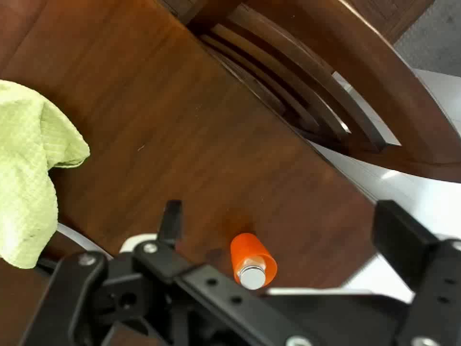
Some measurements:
Ignore everything else; how wide is the orange cup (centimeters)? Digits only.
Answer:
7.2
What's the distance to the orange cup from the camera position (centimeters)? Digits only.
Answer:
59.8
